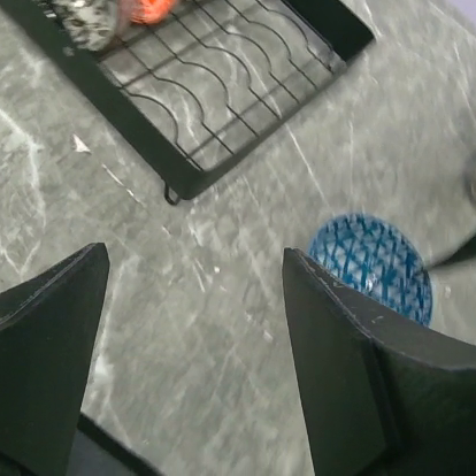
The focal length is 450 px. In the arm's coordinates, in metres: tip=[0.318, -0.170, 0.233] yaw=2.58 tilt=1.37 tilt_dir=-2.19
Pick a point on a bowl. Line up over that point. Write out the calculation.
Bowl: at (366, 252)
Going straight down, the gripper lands at: (126, 356)
Offset right in the picture ~ 0.200 m
Offset up in the picture ~ 0.096 m
Picture right, in the arm's axes = (cos(yaw), sin(yaw)) = (cos(2.58), sin(2.58)) = (-0.846, 0.533)
Picture up, in the arm's axes = (-sin(yaw), cos(yaw)) = (-0.533, -0.846)
Move = offset right * picture right + offset up * picture up = 0.200 * (-0.846, 0.533) + 0.096 * (-0.533, -0.846) = (-0.220, 0.025) m
New position = tip + move = (0.318, -0.170) + (-0.220, 0.025) = (0.098, -0.145) m
Length of the move = sqrt((-0.220)**2 + 0.025**2) = 0.221 m
Lined up before the move (within 0.02 m)? 0.221 >= 0.02, so no
